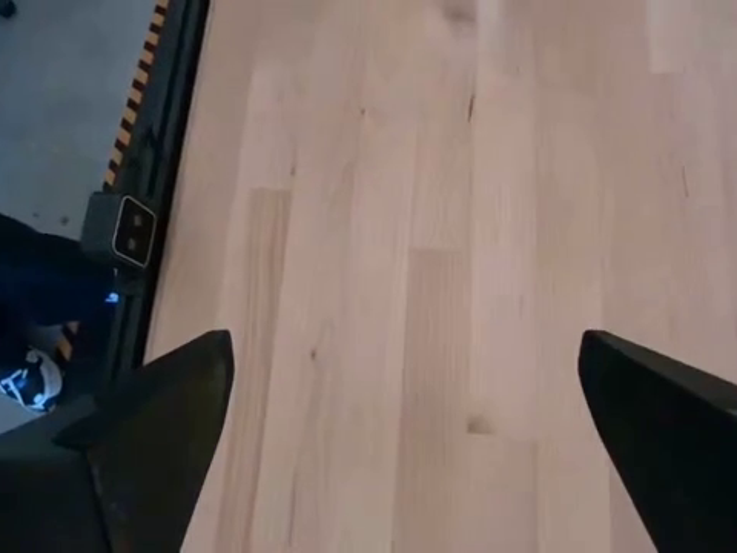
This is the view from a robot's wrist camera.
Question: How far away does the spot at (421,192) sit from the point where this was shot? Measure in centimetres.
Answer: 38.7 centimetres.

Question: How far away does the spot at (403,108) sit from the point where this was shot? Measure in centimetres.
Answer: 40.6 centimetres.

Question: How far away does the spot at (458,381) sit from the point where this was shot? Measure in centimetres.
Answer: 35.1 centimetres.

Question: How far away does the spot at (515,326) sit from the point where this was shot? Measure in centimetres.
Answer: 35.9 centimetres.

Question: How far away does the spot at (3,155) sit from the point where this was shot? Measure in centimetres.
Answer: 133.6 centimetres.

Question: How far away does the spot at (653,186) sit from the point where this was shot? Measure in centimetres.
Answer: 38.1 centimetres.

